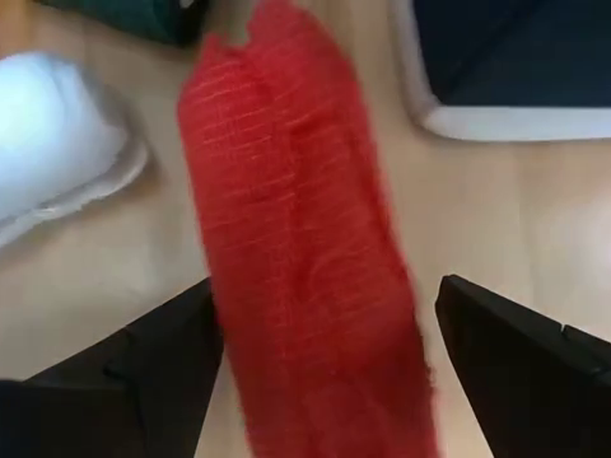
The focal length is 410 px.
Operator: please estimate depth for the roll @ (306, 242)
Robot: Depth: 9.5 cm.
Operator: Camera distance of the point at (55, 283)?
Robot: I'd estimate 10.5 cm.
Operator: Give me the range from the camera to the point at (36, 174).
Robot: Somewhere near 9.2 cm.
